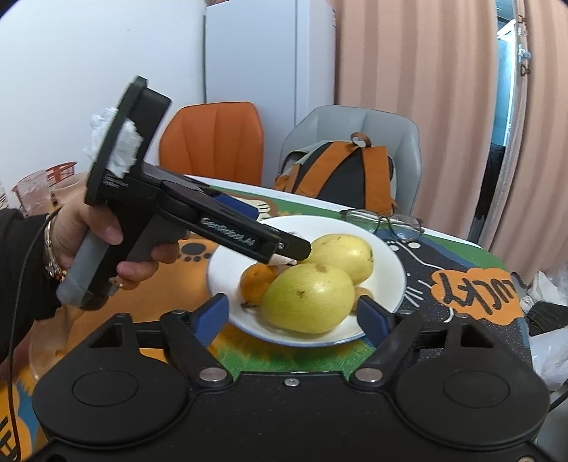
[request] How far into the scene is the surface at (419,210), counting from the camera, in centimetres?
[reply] Approximately 140.9 centimetres.
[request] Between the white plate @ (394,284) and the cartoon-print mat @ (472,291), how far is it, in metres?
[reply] Approximately 0.139 metres.
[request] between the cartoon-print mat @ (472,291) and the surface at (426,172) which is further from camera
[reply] The surface at (426,172).
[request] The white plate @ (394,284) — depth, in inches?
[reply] Approximately 9.8 inches.
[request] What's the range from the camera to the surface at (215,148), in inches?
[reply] Approximately 42.9 inches.
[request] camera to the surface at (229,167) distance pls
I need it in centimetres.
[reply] Approximately 109.6 centimetres.
